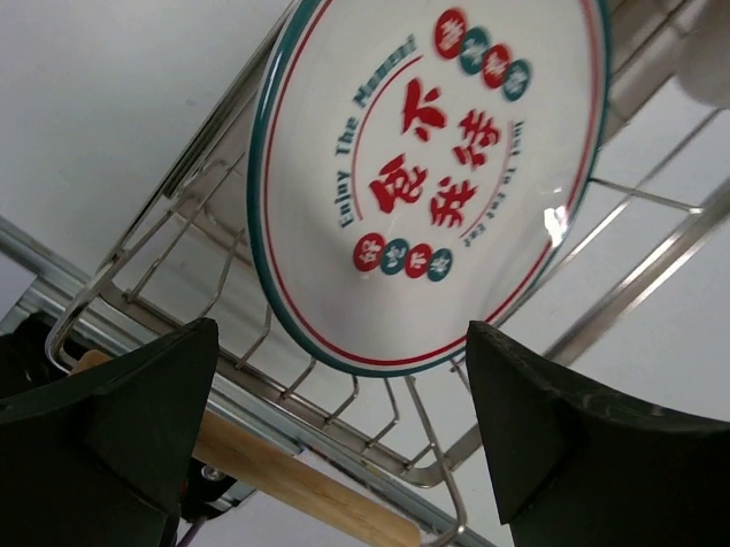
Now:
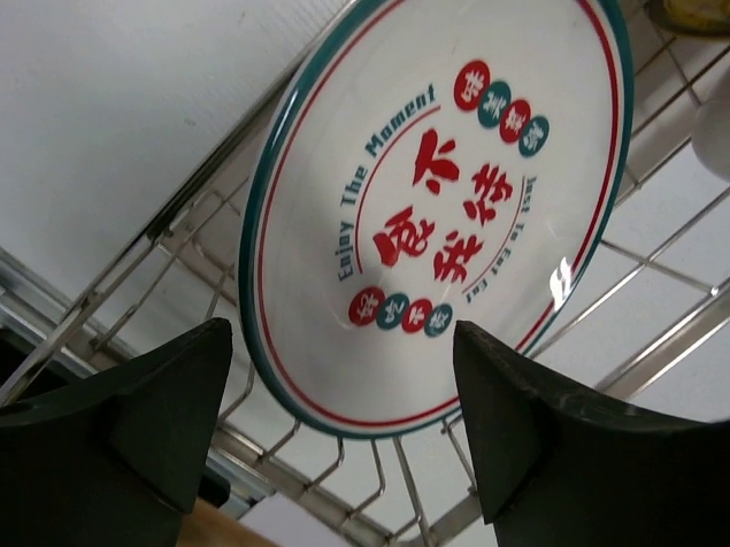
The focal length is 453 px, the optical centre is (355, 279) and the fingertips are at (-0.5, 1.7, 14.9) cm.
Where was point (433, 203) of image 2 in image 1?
[424, 151]
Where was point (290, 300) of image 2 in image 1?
[298, 249]
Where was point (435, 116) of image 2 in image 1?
[417, 65]
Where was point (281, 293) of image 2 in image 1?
[289, 243]
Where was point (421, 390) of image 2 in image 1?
[428, 330]
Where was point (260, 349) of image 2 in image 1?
[277, 298]
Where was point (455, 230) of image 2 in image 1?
[448, 176]
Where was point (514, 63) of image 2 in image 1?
[491, 10]
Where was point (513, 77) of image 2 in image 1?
[490, 23]
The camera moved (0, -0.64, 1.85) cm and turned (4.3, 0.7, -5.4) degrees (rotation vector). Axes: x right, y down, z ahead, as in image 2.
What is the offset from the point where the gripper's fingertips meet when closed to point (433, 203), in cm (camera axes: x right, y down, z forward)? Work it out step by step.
In image 1: (424, 151)
Lens distortion: small
Corrected for the turn = (424, 151) rotated by (-4.3, -0.7, 5.4) degrees = (427, 194)
Parallax in y = 194 − 203 = -9 px, too small to triangulate
Estimated depth ≈ 18.5 cm
Right of the camera = (x − centre x) × depth / focal length = (433 − 355) × 18.5 / 453 = 3.2 cm
Down from the camera = (y − centre y) × depth / focal length = (203 − 279) × 18.5 / 453 = -3.1 cm
Offset = (right, down, depth) − fingertips = (3.2, -3.1, 18.5) − (-0.5, 1.7, 14.9) = (3.7, -4.8, 3.6) cm
Is that point where the fingertips would close? no
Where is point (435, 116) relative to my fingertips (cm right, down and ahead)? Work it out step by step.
In image 1: (417, 65)
Lens distortion: small
Corrected for the turn = (417, 65) rotated by (-4.3, -0.7, 5.4) degrees = (427, 112)
Parallax in x = 427 − 435 = -8 px, too small to triangulate
Estimated depth ≈ 16.4 cm
Right of the camera = (x − centre x) × depth / focal length = (435 − 355) × 16.4 / 453 = 2.9 cm
Down from the camera = (y − centre y) × depth / focal length = (116 − 279) × 16.4 / 453 = -5.9 cm
Offset = (right, down, depth) − fingertips = (2.9, -5.9, 16.4) − (-0.5, 1.7, 14.9) = (3.4, -7.6, 1.5) cm
Is that point where the fingertips would close? no
